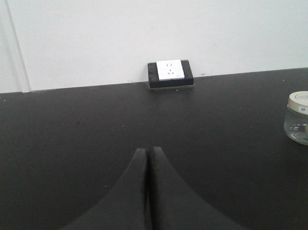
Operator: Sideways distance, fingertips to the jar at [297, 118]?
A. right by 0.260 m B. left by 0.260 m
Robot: A. right by 0.260 m
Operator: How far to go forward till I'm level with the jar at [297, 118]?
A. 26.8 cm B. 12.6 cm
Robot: A. 26.8 cm
